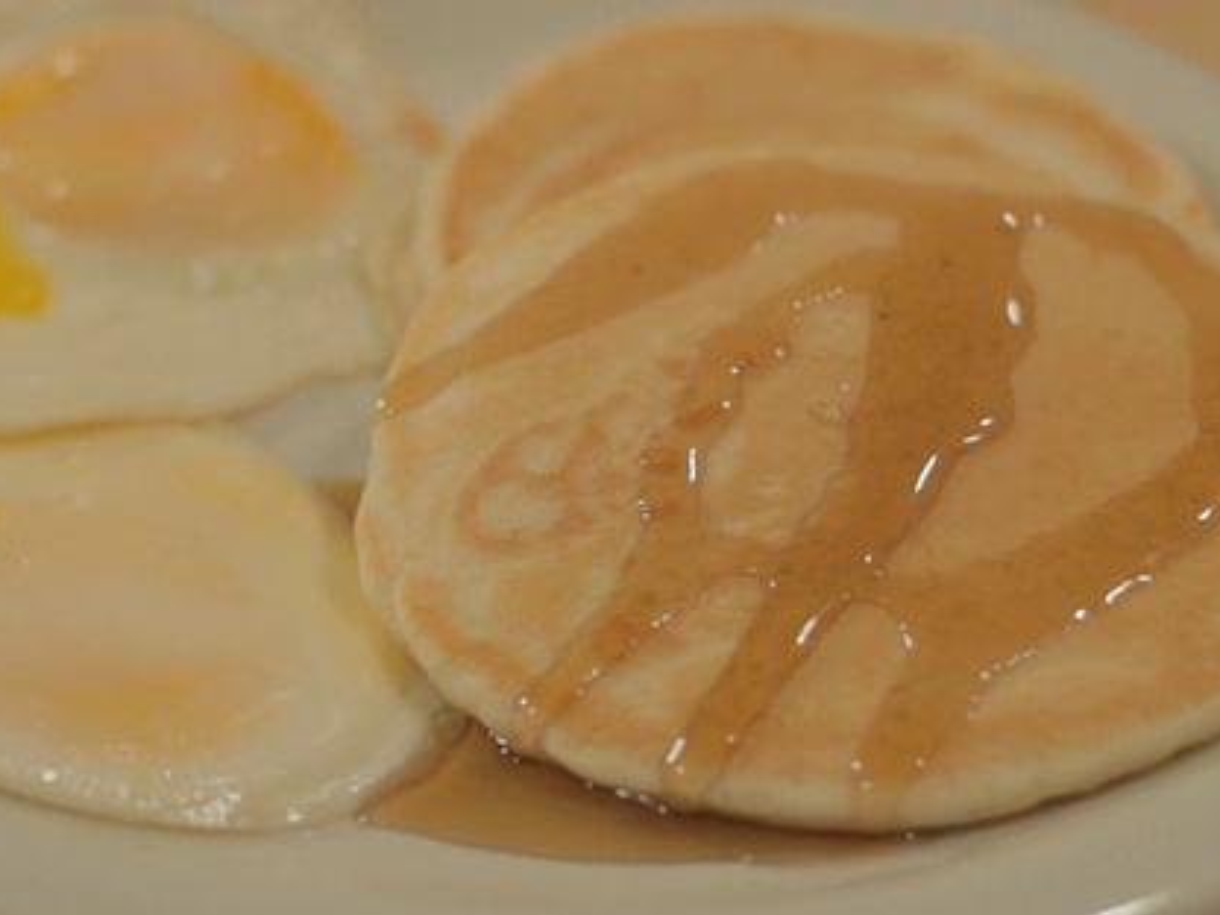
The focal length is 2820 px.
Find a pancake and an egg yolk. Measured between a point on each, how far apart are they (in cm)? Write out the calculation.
Pancake: at (781, 107), depth ≈ 40.3 cm
Egg yolk: at (159, 136), depth ≈ 40.5 cm
Difference in the image plane ≈ 8.9 cm
Depth difference = 40.5 - 40.3 = 0.2 cm
Total distance = √(difference in the image plane² + depth difference²) = √(8.9² + 0.2²) = 8.9 cm
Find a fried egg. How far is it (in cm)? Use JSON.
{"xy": [7, 593], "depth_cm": 32.7}
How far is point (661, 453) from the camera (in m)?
0.332
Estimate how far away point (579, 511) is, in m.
0.327
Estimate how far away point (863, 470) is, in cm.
32.7
